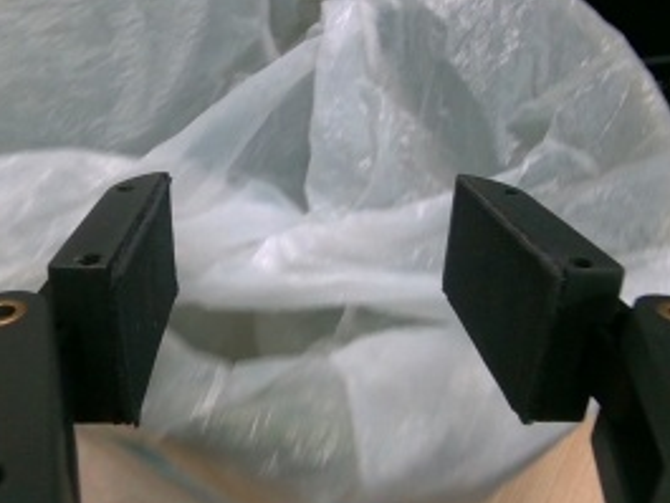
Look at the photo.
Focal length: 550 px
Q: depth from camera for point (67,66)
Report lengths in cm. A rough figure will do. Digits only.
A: 17
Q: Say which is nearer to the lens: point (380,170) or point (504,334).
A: point (504,334)
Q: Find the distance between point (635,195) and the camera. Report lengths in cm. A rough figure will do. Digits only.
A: 16
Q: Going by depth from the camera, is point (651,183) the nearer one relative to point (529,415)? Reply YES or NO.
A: NO
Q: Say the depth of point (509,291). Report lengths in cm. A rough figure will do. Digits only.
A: 9
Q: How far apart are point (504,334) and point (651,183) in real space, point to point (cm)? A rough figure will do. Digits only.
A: 9
